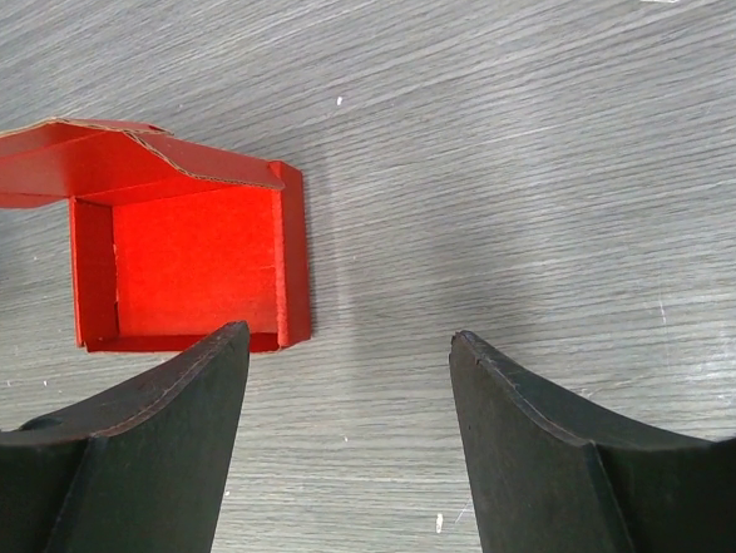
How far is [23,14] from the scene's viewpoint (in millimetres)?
302

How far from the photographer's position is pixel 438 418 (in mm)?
212

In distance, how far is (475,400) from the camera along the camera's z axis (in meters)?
0.12

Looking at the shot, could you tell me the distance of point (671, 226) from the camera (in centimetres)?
18.1

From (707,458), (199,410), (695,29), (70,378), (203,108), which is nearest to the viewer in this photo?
(707,458)

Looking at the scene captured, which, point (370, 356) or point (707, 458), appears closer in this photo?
point (707, 458)

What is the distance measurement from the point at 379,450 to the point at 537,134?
0.15 meters

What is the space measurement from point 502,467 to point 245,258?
17.8 cm

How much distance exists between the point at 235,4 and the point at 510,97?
14.9 centimetres

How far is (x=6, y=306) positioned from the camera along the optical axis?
1.019ft

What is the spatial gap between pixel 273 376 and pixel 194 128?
0.14m

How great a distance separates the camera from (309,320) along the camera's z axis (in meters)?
0.23

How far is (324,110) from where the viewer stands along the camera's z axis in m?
0.23

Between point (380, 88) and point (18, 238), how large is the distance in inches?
9.93

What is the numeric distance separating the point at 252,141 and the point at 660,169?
17.9 centimetres

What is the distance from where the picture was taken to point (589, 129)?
191 millimetres

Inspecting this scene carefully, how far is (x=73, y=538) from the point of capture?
0.06 metres

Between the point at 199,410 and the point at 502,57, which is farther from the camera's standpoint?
the point at 502,57

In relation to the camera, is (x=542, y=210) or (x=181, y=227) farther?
(x=181, y=227)

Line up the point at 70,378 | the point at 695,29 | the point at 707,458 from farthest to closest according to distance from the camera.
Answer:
the point at 70,378
the point at 695,29
the point at 707,458

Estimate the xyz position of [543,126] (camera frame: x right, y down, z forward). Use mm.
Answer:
(70, -60, 197)

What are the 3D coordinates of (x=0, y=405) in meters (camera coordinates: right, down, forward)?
(-0.242, 0.085, 0.313)

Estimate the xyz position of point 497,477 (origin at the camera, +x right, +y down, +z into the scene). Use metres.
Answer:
(0.027, 0.041, 0.101)
